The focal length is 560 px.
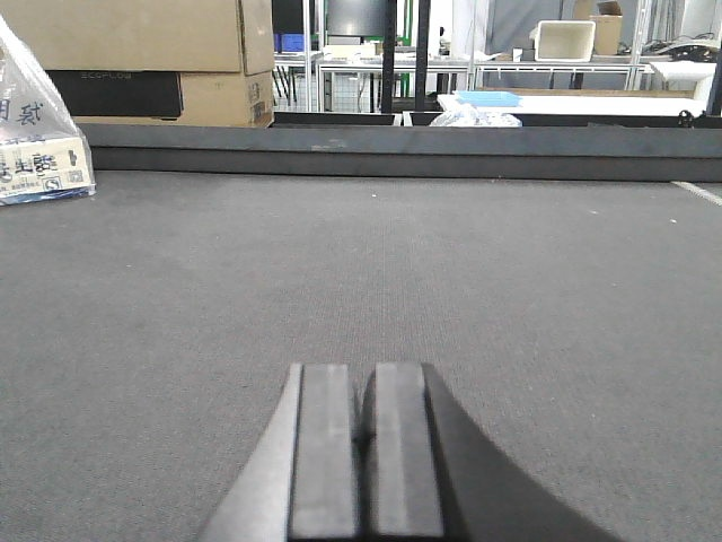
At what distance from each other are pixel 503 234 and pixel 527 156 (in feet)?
0.88

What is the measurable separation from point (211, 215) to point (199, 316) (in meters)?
0.28

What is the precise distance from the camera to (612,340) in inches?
17.42

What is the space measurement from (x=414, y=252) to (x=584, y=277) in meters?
0.17

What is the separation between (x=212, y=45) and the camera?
0.88 meters

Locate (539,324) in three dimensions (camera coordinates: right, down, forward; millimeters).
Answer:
(149, 59, 465)

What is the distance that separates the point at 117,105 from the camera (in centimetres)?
91.3

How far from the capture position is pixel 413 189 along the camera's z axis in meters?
0.85

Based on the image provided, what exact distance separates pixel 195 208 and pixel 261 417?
457mm

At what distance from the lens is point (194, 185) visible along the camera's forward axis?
851mm

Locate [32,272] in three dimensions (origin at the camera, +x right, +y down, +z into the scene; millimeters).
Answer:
(-322, 19, 555)

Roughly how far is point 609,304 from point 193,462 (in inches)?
14.65

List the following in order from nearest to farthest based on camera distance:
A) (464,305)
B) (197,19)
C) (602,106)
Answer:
(464,305) → (197,19) → (602,106)

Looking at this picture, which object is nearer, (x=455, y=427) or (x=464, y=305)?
(x=455, y=427)

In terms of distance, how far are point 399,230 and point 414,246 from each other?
5.5cm

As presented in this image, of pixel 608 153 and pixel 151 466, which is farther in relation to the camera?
pixel 608 153

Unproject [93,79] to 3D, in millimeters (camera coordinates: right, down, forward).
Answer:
(-424, -276, 897)

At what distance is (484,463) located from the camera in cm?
8.4

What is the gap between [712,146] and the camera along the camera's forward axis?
854mm

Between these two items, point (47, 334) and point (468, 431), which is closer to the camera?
point (468, 431)

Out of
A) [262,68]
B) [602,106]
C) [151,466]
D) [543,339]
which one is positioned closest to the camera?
[151,466]

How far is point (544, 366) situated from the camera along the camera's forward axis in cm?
40.7

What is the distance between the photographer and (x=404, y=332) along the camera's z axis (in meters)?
0.45
